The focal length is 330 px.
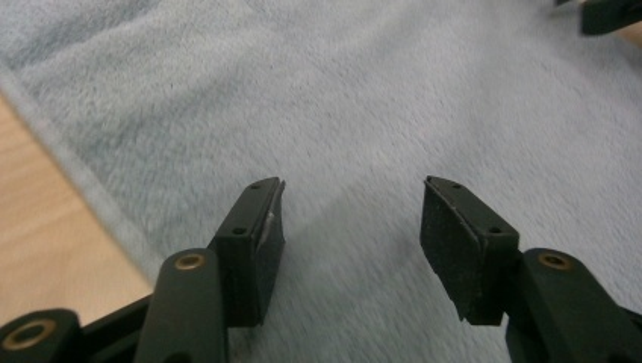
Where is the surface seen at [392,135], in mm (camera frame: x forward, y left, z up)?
(144, -31, 20)

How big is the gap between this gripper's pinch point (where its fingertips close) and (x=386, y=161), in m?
0.030

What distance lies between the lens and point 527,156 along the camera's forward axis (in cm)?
16.7

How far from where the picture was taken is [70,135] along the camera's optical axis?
115mm

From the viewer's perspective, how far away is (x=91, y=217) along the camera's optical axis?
0.105 m

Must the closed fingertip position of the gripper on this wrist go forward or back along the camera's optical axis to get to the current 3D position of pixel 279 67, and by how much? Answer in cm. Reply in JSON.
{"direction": "forward", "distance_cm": 3.9}

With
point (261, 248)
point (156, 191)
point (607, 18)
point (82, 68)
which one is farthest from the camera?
point (607, 18)

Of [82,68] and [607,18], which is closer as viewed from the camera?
[82,68]

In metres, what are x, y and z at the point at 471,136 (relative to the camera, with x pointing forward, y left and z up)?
(0.162, -0.074, 0.022)

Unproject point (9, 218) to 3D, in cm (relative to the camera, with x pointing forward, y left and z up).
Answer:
(9.9, 9.4, -1.1)

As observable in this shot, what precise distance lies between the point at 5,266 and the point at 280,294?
0.258 ft

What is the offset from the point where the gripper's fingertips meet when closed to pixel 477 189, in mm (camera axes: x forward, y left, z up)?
(30, -59, 4)

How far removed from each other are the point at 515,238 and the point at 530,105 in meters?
0.153

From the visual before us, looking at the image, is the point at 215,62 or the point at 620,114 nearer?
the point at 215,62

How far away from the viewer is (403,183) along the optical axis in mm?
127

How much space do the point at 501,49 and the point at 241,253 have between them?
21.3 cm

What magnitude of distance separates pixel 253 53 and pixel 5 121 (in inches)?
3.76

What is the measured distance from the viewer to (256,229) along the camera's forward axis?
73 mm

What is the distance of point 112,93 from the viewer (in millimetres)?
127

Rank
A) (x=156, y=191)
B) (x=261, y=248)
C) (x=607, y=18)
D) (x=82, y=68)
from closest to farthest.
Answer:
(x=261, y=248), (x=156, y=191), (x=82, y=68), (x=607, y=18)

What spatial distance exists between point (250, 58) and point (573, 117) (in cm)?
18.4

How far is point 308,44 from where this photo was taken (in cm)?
16.7

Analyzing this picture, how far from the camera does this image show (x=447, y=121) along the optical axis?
16.2 cm

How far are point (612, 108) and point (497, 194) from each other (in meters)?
0.126

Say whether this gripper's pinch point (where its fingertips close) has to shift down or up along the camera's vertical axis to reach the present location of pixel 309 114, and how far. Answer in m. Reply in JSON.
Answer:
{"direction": "up", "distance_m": 0.036}

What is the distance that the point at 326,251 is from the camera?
99 millimetres
